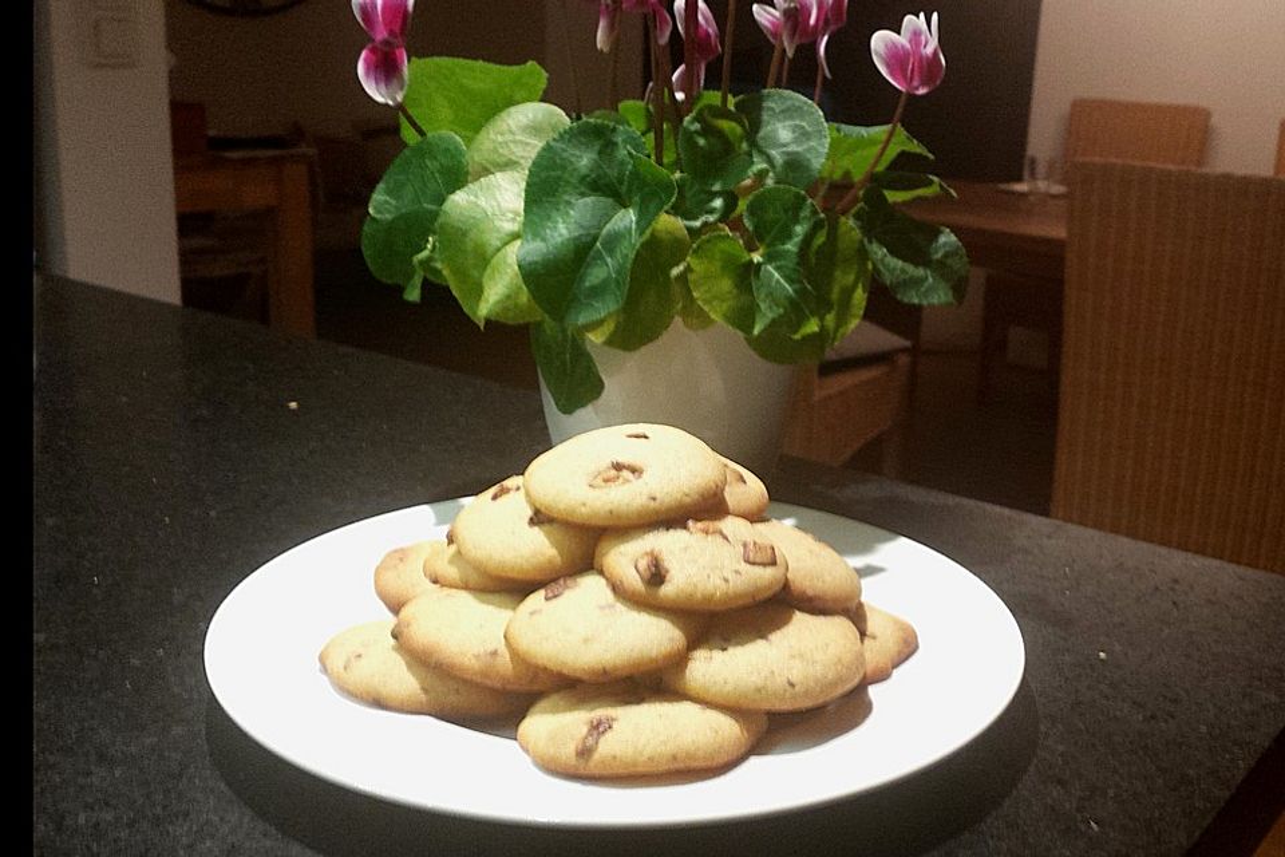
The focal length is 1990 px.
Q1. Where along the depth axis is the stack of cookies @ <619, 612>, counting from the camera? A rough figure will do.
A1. It's 66 centimeters away.

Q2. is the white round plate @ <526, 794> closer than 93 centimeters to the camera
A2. yes

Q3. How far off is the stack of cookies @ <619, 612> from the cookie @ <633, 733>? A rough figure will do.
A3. I'd say 4 centimeters.

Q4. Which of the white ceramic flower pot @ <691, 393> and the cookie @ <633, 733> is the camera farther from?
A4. The white ceramic flower pot is deeper.

